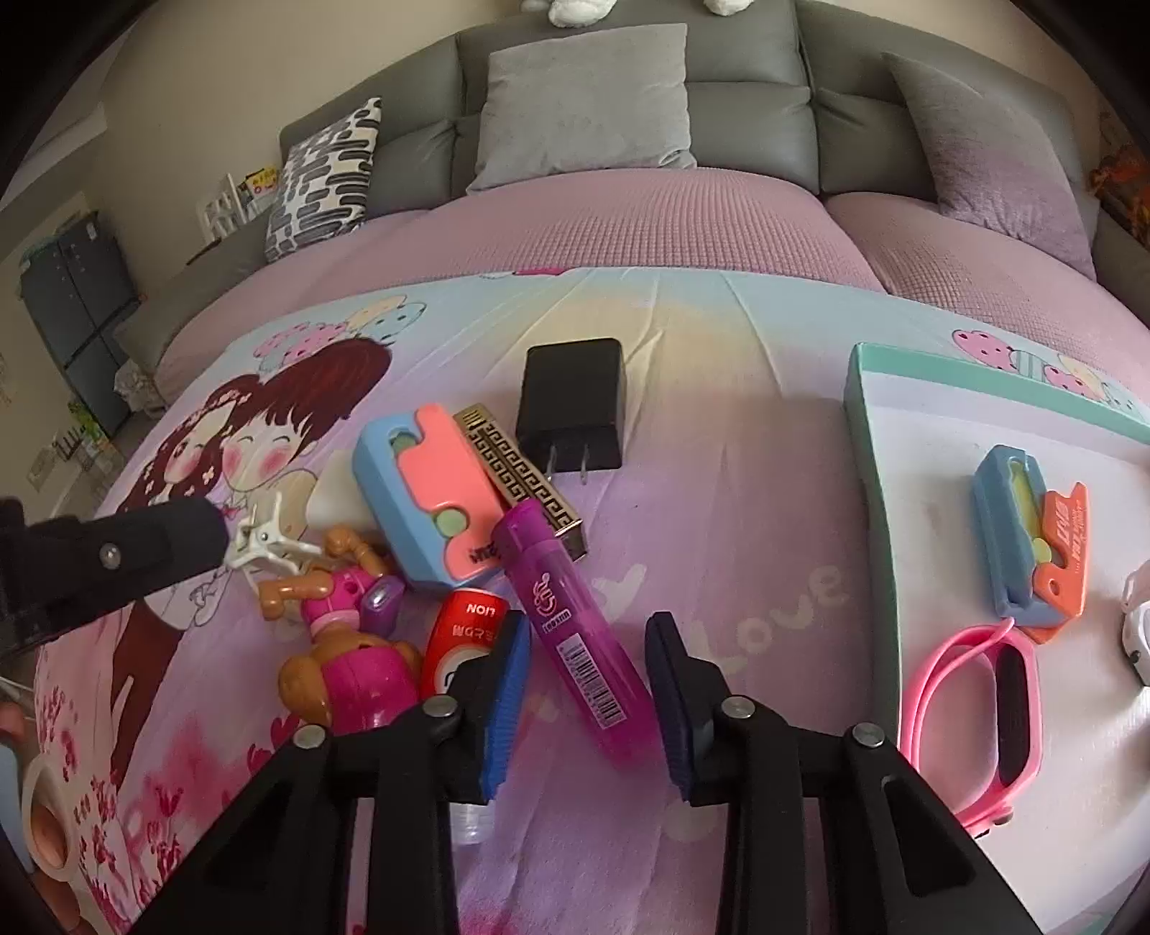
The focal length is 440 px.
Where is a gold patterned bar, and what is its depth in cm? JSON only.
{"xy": [526, 480], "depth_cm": 15.1}
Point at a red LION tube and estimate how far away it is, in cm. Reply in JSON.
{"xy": [461, 633], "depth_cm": 11.7}
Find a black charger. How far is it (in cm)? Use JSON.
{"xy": [571, 405], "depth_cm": 16.1}
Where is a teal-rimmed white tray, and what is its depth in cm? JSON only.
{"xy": [868, 460], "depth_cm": 12.3}
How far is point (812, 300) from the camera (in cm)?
22.9
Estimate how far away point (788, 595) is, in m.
0.125
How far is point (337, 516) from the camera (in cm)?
15.1
